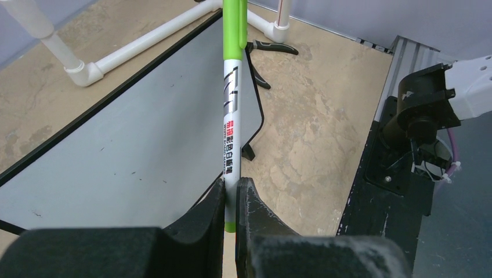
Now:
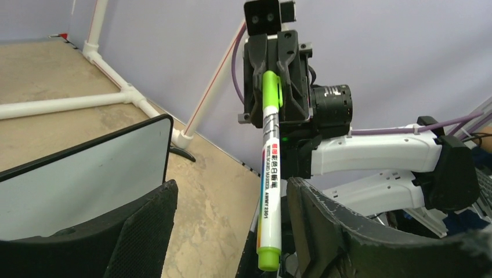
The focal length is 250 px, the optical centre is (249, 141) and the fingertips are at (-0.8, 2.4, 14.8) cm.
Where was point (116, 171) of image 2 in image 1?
[193, 87]
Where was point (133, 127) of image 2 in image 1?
[188, 37]
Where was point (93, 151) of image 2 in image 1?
[157, 73]
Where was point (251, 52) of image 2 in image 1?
out of view
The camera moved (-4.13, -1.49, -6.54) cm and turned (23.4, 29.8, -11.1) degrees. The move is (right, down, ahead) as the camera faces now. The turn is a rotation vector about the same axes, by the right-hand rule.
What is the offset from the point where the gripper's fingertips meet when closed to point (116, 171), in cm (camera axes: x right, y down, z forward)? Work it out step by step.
Same point in image 1: (193, 87)
Lens distortion: small
Without the rotation = (193, 87) rotated by (-23.4, -29.8, 11.1) degrees = (28, 164)
Shift in x = 28 - 116 = -88 px
Pixels from centre = 28 - 249 = -221 px
Depth = (focal length · move right - pixels from centre · move ahead) / shift = (250 · (-4.13) - (-221) · (-6.54)) / (-88) = (-1032.5 - 1445.34) / (-88) = -2477.84 / (-88) = 28.2 cm
Right of the camera = (x - centre x) · depth / focal length = (116 - 249) · 28.2 / 250 = -15.0 cm
Down from the camera = (y - centre y) · depth / focal length = (171 - 141) · 28.2 / 250 = 3.4 cm
From the fingertips = (right, down, depth) - fingertips = (-15.0, 3.4, 28.2) - (-0.8, 2.4, 14.8) = (-14.2, 1.0, 13.4) cm
If I closed now, would that point be between the fingertips? no
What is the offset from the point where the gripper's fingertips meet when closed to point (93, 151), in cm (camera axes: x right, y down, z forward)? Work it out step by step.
Same point in image 1: (157, 73)
Lens distortion: small
Without the rotation = (157, 73) rotated by (-23.4, -29.8, 11.1) degrees = (-24, 134)
Shift in x = -24 - 93 = -117 px
Pixels from centre = -24 - 249 = -273 px
Depth = (focal length · move right - pixels from centre · move ahead) / shift = (250 · (-4.13) - (-273) · (-6.54)) / (-117) = (-1032.5 - 1785.42) / (-117) = -2817.92 / (-117) = 24.1 cm
Right of the camera ≈ -15.2 cm
Down from the camera ≈ 1.0 cm
From the fingertips = (right, down, depth) - fingertips = (-15.2, 1.0, 24.1) - (-0.8, 2.4, 14.8) = (-14.4, -1.4, 9.3) cm
If I closed now, would that point be between the fingertips? no
